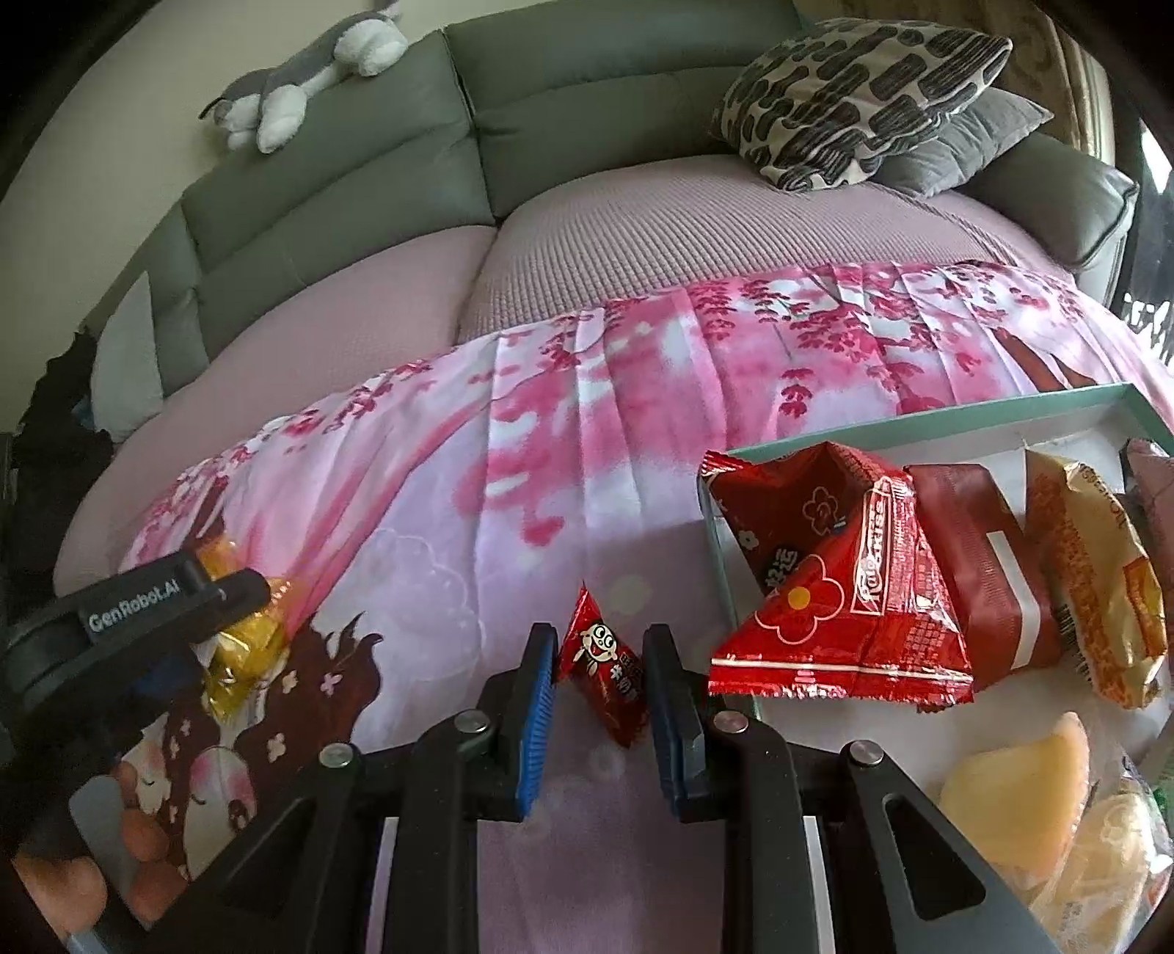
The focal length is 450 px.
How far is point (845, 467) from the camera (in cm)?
9.5
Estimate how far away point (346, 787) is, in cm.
5.6
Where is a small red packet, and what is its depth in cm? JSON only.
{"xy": [594, 646], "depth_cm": 11.9}
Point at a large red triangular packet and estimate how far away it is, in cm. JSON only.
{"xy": [843, 587], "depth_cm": 8.6}
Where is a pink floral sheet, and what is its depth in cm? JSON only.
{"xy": [624, 410], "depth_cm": 20.3}
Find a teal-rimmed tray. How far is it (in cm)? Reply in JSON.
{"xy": [954, 414], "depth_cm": 12.9}
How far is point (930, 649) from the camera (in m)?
0.083
